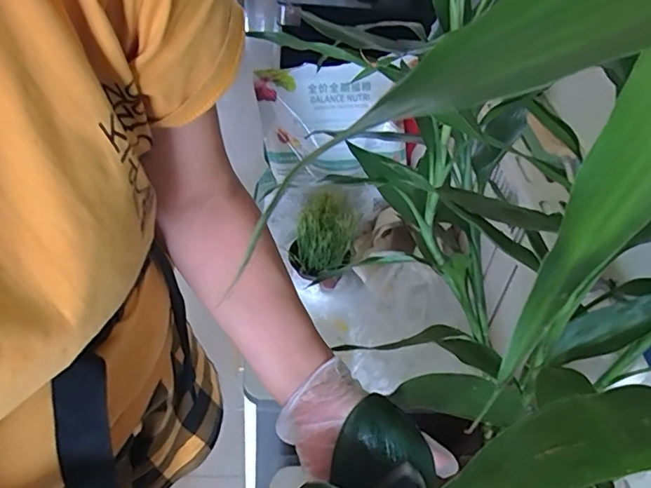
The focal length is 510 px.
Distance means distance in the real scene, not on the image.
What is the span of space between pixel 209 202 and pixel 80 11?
7.66 inches

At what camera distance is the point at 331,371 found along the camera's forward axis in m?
0.432

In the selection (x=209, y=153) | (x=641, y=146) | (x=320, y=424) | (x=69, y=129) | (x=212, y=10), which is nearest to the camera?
(x=641, y=146)

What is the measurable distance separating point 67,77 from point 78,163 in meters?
0.040

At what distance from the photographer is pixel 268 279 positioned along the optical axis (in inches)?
17.13

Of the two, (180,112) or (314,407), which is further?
(314,407)

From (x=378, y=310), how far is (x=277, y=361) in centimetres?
32.3

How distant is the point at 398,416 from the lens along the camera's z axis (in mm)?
417

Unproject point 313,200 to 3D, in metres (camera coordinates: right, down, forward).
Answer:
(-0.016, -0.060, 0.710)

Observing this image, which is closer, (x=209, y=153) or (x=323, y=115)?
(x=209, y=153)

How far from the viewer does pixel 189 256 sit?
1.394 ft

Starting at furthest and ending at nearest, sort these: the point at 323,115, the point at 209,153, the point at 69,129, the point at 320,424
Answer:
the point at 323,115
the point at 320,424
the point at 209,153
the point at 69,129

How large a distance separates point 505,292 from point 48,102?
0.603m

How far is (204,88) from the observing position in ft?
1.015

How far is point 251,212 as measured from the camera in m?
0.434

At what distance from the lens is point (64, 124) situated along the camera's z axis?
23.4 cm

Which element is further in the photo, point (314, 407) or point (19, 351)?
point (314, 407)

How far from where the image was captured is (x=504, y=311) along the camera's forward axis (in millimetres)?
691

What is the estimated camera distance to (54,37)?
8.52 inches

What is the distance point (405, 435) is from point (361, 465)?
0.042 metres

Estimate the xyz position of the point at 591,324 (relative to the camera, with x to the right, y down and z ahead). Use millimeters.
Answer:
(207, 63, 399)

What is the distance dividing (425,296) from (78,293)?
0.474 m

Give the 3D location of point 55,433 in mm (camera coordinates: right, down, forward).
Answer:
(-173, 122, 329)
